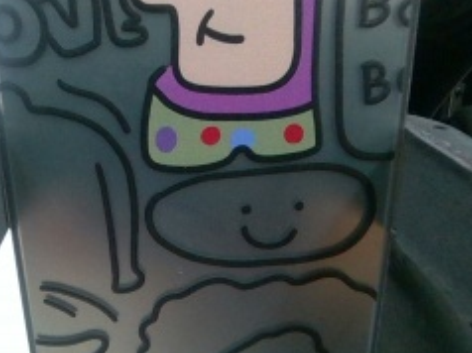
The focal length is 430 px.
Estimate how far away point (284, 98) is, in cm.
7.8
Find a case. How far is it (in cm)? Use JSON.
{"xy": [191, 121], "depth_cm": 7.9}
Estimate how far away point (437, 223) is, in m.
0.078
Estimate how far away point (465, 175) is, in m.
0.071
